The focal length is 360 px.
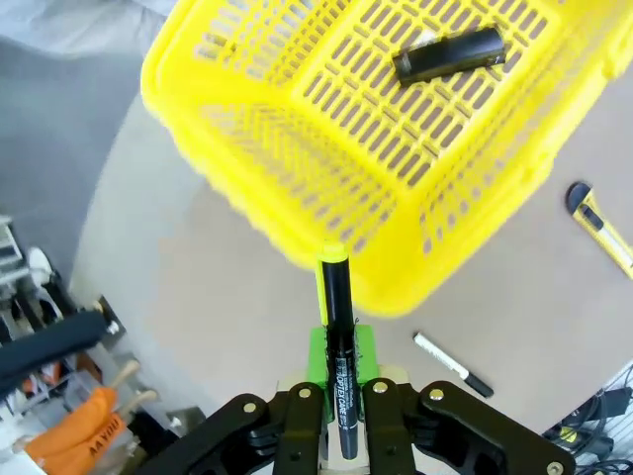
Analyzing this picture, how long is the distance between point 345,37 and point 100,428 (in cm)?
216.3

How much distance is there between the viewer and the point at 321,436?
87mm

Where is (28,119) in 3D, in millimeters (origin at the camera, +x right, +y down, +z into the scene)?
(-2144, -915, 1939)

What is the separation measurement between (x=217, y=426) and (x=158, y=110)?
0.225 meters

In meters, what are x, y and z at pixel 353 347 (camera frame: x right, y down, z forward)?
(0.015, 0.041, 0.135)

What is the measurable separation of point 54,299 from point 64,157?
997 mm

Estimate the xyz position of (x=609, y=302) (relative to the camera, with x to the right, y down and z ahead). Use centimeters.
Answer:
(35.2, 7.2, 32.1)

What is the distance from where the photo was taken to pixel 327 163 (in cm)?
32.0

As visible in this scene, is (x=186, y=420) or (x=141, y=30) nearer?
(x=141, y=30)

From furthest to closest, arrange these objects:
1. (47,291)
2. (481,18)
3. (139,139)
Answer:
(47,291) → (139,139) → (481,18)

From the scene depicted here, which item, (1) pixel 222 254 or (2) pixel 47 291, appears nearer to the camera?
(1) pixel 222 254

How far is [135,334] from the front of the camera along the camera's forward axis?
6.296 feet

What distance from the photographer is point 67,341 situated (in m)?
1.620

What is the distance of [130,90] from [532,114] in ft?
6.081

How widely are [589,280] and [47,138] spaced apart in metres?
2.750

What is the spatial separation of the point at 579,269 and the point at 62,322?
2.244m

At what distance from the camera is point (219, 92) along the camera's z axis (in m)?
0.282

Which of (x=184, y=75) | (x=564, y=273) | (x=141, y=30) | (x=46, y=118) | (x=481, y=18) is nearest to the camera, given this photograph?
(x=184, y=75)

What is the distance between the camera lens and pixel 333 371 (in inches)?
5.35

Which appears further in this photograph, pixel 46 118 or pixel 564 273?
pixel 46 118

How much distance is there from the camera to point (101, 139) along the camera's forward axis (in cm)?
168.9

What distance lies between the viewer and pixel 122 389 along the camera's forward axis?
2.163 m

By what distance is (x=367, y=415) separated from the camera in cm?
9.1
